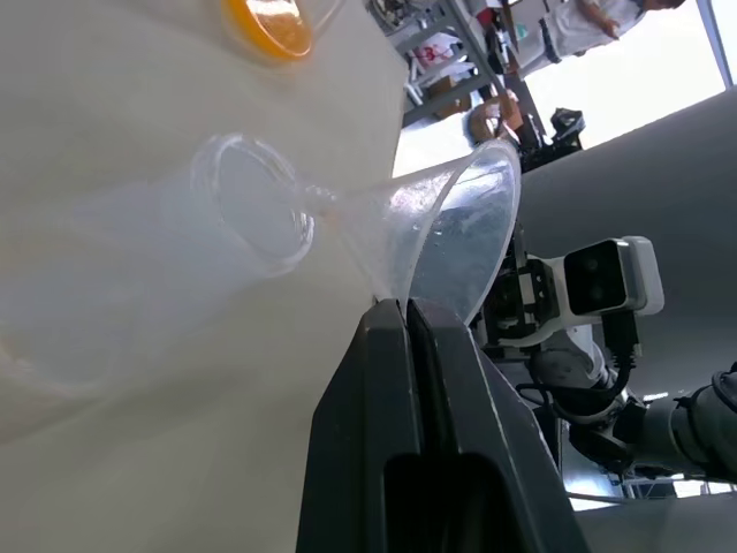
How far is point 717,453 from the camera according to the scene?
0.30 metres

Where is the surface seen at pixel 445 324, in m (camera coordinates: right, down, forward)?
(0.013, 0.008, 0.077)

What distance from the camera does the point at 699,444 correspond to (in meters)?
0.31

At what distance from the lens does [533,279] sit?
0.28 metres

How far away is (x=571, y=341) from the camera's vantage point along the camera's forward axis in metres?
0.32

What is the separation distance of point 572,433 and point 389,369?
14.47 inches

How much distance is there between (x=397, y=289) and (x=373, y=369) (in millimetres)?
35

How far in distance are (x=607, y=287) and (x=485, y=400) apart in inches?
8.90

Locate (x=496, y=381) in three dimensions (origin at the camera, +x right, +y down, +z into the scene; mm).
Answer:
(19, 15, 67)

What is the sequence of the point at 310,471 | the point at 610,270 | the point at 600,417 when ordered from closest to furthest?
the point at 310,471 → the point at 610,270 → the point at 600,417

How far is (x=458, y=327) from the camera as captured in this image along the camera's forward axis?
7.6cm

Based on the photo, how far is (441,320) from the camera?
7.8 centimetres

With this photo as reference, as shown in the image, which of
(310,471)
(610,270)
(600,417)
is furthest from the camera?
(600,417)

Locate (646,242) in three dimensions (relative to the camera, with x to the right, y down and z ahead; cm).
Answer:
(16.5, -2.1, 26.5)

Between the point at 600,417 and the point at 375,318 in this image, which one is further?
the point at 600,417

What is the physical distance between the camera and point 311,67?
406 millimetres

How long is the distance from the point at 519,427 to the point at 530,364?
1.031 ft

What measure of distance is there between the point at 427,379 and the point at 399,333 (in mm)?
10

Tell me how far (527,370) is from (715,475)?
140 mm

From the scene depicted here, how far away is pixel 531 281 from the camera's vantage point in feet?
0.90

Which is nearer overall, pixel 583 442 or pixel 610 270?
pixel 610 270

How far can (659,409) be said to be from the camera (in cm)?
34.2
